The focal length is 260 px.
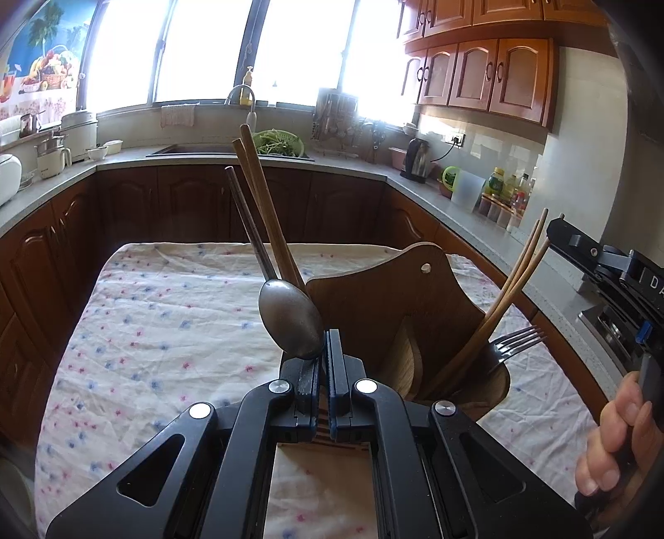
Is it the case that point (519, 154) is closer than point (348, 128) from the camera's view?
Yes

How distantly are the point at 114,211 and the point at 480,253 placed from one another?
1.497 metres

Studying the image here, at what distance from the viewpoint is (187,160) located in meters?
0.902

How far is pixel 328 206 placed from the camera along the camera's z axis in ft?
3.878

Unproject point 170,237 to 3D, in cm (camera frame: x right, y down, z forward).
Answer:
(-72.1, -16.7, 108.9)

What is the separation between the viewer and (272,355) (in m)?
0.276

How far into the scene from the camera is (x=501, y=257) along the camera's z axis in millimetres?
547

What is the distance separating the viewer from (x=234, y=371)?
9.75 inches

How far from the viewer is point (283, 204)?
113.4 cm

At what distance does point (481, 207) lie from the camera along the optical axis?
953 mm

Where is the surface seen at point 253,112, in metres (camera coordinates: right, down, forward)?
(-0.369, -0.889, 1.199)

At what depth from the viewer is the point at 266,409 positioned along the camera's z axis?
6.8 centimetres

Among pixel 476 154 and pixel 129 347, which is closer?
pixel 129 347

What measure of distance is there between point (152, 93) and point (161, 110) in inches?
12.11

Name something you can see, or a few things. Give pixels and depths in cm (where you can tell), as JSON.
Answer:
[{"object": "dark metal handle", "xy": [249, 232]}, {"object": "fork", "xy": [519, 338], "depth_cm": 14.0}]

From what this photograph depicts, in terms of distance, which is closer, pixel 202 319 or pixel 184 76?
pixel 202 319

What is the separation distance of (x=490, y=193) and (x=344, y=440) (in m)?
1.320

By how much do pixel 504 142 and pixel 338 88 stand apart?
1140 mm
